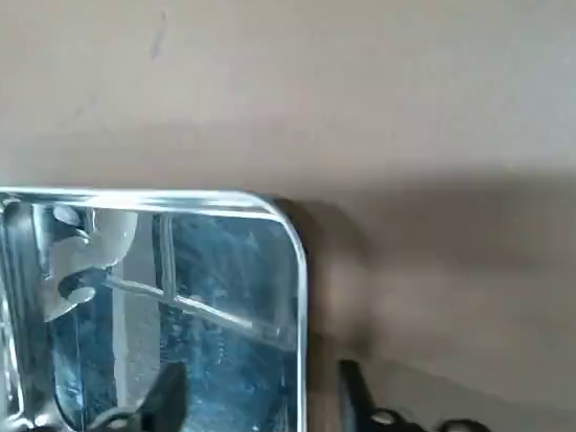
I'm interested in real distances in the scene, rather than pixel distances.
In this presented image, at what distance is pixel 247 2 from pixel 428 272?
5.09 inches

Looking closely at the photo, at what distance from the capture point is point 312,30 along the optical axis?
156mm

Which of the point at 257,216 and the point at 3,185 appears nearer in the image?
the point at 257,216

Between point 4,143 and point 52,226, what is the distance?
0.07 metres

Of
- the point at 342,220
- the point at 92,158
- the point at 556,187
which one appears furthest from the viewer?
the point at 92,158

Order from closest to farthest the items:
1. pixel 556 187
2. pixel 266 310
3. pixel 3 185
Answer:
pixel 556 187 → pixel 266 310 → pixel 3 185

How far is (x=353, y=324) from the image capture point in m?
0.16

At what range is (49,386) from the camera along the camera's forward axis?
282mm

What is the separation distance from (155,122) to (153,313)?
0.10m

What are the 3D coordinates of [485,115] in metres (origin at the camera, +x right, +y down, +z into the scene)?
(0.063, -0.032, 0.130)

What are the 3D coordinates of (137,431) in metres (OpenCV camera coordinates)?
(-0.038, 0.055, 0.100)

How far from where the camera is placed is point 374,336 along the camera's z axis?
156 mm

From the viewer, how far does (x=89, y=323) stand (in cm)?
24.9

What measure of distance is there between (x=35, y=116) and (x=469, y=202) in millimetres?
258

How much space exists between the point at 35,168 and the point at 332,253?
21.4 centimetres

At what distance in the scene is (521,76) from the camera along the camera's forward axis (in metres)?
0.12

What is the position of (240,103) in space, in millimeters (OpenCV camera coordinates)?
(-20, -48, 176)

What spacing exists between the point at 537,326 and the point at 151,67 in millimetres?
197

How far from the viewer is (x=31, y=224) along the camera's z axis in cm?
26.7

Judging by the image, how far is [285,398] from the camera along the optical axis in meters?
0.18

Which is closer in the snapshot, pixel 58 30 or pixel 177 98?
pixel 177 98

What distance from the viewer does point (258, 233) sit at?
177mm

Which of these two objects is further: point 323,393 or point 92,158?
point 92,158
